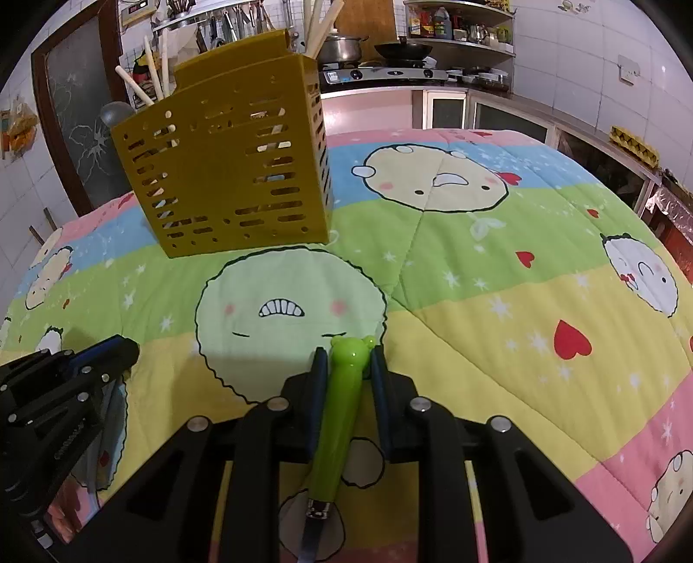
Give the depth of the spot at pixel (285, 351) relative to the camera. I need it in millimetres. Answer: 131 mm
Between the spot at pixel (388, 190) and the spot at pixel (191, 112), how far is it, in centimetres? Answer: 17.1 cm
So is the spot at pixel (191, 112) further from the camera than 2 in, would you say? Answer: Yes
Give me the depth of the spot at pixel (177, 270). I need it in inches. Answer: 7.2 in
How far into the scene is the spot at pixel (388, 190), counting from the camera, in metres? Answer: 0.224 m
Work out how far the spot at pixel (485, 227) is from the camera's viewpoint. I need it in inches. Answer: 6.9 in
